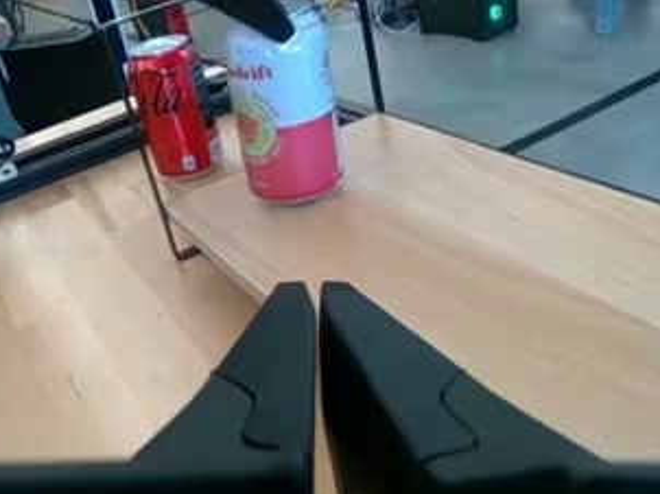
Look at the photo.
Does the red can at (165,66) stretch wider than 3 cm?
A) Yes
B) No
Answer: A) Yes
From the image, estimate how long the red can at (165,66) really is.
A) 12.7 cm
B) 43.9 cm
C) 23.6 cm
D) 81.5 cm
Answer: A) 12.7 cm
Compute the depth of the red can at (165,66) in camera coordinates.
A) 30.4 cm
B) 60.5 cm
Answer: B) 60.5 cm
